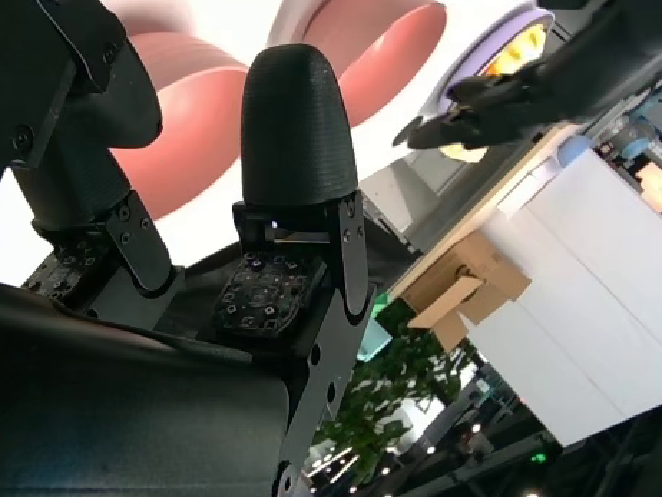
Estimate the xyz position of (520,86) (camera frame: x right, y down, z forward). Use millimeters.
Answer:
(104, -89, 312)

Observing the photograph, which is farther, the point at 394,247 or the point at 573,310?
the point at 573,310

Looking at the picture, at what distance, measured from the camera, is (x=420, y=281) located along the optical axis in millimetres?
2397

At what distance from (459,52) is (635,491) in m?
3.863

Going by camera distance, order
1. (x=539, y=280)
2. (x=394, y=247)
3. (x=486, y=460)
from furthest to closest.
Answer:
1. (x=486, y=460)
2. (x=539, y=280)
3. (x=394, y=247)

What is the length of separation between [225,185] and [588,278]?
2.046 meters

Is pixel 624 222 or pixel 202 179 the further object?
pixel 624 222

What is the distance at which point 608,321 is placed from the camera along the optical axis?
2.256 m

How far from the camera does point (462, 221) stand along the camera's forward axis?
6.670 ft

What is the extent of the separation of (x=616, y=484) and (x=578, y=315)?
2.126 m

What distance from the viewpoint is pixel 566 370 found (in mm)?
2433

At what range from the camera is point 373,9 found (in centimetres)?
36.7

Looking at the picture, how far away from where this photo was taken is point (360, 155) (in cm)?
72.9

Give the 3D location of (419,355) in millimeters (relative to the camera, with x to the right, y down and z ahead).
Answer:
(607, 744, 3963)

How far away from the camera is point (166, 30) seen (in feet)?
0.960

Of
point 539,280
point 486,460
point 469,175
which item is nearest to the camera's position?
point 469,175

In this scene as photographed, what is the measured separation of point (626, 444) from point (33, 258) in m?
4.455

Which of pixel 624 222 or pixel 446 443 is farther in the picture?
pixel 446 443

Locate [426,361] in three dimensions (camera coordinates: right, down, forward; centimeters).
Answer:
(66.7, 79.6, 402.6)

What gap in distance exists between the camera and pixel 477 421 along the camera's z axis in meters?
4.678

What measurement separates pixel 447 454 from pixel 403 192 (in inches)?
130.57

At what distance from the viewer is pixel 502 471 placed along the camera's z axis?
454.8 centimetres

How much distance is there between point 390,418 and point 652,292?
8.238ft
